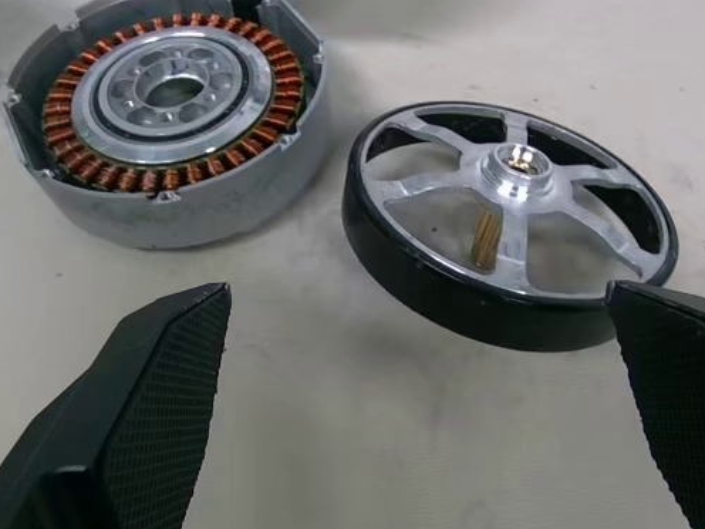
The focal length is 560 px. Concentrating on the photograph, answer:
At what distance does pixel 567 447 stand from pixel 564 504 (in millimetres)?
13

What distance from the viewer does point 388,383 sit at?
0.14m

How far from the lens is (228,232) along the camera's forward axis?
0.16 meters

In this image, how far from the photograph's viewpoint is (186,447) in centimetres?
8.0

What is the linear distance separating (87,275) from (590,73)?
0.602ft

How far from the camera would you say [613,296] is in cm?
10.0

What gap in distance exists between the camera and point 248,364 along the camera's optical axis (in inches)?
5.66

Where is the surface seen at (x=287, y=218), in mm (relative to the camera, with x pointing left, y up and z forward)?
(19, 14, 168)

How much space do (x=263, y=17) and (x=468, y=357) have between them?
0.13 m

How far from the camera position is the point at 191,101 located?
0.528ft

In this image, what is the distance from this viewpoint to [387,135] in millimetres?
159

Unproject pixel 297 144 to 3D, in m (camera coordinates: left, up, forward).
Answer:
(0.015, 0.033, 0.152)

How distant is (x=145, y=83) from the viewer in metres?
0.17

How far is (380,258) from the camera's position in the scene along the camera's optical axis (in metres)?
0.13

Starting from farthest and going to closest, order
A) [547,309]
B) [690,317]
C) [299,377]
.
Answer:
[299,377]
[547,309]
[690,317]

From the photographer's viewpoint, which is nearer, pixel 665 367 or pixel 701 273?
pixel 665 367

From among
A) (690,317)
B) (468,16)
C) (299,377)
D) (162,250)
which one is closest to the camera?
(690,317)

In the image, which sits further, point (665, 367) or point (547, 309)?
point (547, 309)

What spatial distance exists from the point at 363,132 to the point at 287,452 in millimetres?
82

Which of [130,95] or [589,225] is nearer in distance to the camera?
[589,225]

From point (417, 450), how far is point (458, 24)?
0.16m

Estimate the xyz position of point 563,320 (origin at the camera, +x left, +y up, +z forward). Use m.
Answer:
(-0.045, -0.012, 0.118)

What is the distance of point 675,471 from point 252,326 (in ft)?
0.33
